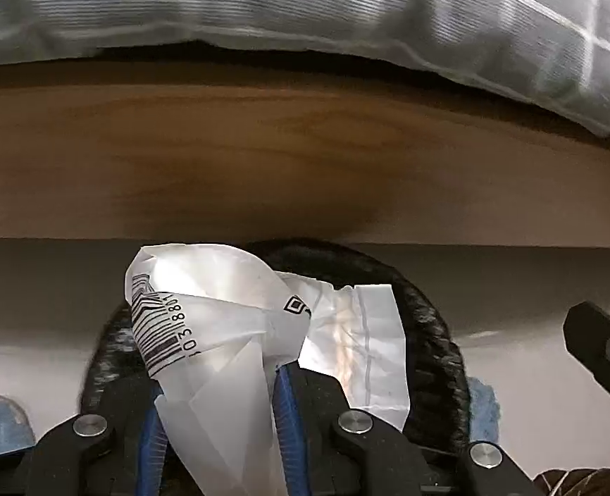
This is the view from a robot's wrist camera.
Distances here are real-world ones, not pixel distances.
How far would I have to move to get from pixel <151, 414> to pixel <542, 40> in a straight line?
Approximately 160 mm.

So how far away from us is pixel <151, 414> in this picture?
Approximately 80 mm.

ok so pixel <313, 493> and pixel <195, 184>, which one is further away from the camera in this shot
Pixel <195, 184>.

